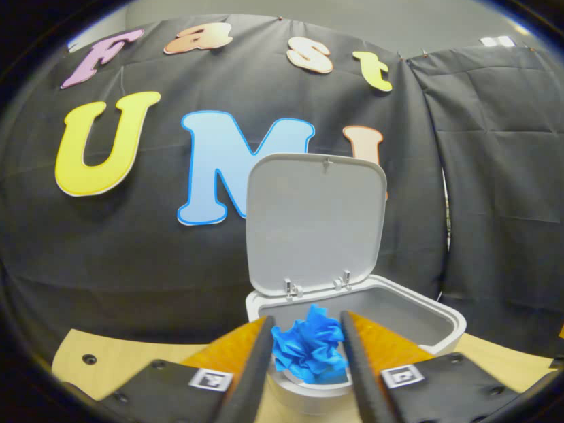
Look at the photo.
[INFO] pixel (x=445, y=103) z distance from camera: 60.6 centimetres.
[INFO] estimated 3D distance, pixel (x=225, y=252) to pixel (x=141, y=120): 47.7 centimetres.
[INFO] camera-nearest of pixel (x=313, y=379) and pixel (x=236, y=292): Pixel (x=313, y=379).
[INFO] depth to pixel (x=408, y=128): 73.4 centimetres.
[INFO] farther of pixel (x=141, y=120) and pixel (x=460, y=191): Pixel (x=460, y=191).
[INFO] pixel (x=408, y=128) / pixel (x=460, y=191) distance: 36.3 centimetres.
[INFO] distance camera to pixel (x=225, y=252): 54.4 centimetres.
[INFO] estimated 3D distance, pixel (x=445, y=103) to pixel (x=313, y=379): 105.0 centimetres.
